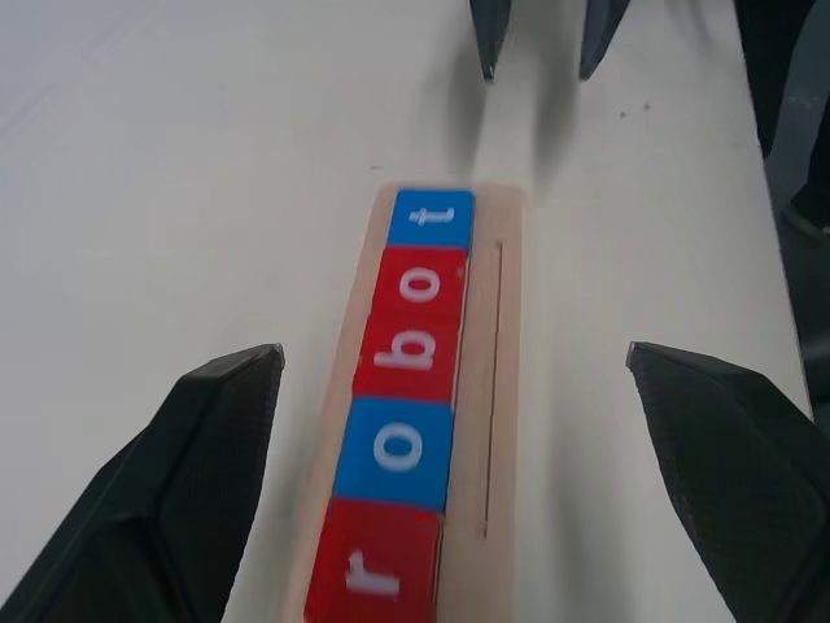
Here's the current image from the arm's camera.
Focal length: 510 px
Prompt: The blue block seen at (396, 451) — how wide is it in reality (centimeters)?
Response: Approximately 2.7 centimeters

Prompt: Guess how far the blue block seen at (396, 451) is from the lens. Answer in centimeters.
Response: Approximately 12.6 centimeters

